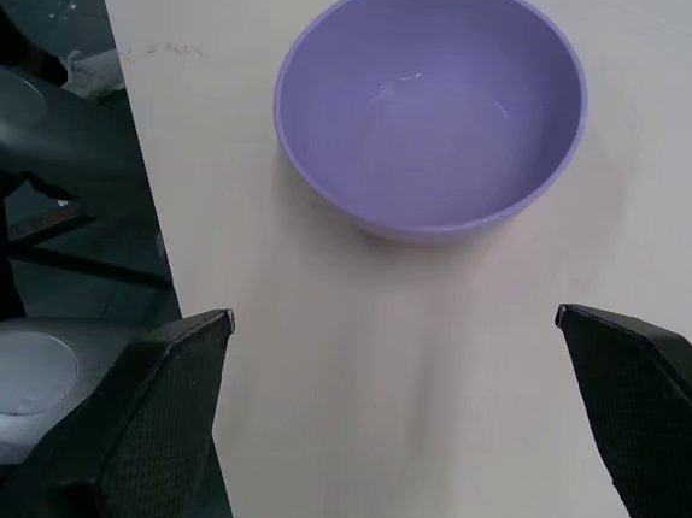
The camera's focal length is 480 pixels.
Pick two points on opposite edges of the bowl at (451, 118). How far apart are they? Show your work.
Real span ~ 12.8 cm
Opposite edges: (275, 118), (585, 118)
Span in pixels = 585 - 275 = 310 px
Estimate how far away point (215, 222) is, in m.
0.249
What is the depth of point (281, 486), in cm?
20.5
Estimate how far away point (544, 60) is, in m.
0.228
